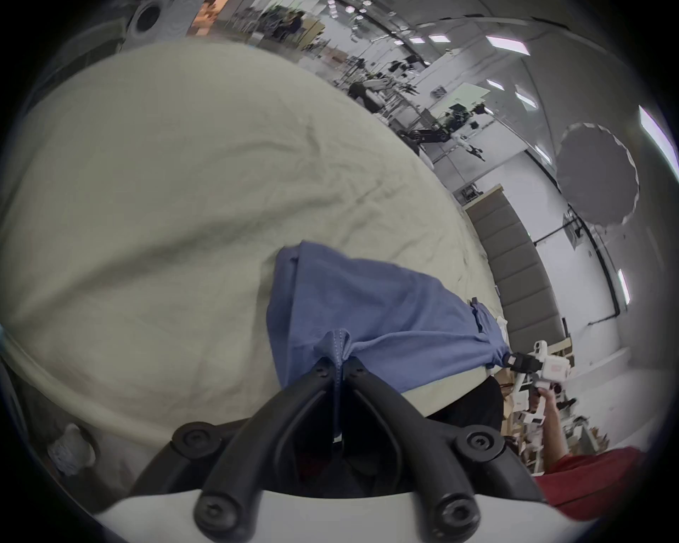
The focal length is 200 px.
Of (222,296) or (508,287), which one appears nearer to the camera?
(222,296)

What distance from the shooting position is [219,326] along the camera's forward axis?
114 mm

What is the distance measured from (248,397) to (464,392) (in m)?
0.380

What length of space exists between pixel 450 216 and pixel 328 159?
27.17 inches

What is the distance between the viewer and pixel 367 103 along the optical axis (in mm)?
2858

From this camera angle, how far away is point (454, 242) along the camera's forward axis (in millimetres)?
616

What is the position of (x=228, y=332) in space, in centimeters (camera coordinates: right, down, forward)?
(-7.3, 4.1, 11.6)

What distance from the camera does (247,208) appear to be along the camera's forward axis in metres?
0.166

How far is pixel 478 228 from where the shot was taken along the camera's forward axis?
1.190 meters

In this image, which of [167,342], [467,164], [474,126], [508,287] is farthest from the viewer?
[467,164]

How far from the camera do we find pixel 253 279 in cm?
14.4

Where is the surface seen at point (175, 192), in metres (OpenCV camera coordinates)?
(-0.138, -0.067, 0.124)

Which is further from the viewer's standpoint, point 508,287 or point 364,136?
point 508,287

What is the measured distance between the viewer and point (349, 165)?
1.102 ft

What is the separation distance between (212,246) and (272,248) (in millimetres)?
52

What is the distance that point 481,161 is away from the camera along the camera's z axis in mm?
2258

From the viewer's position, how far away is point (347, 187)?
291mm

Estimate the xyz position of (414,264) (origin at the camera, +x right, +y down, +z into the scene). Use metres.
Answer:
(0.127, -0.011, 0.326)

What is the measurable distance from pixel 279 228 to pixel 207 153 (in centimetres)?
11.9

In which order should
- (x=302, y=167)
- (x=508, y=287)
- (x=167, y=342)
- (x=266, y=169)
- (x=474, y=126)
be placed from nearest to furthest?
(x=167, y=342)
(x=266, y=169)
(x=302, y=167)
(x=508, y=287)
(x=474, y=126)

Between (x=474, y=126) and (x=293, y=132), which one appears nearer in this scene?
(x=293, y=132)

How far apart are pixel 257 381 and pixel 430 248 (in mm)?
412

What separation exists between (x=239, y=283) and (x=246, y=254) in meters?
0.025
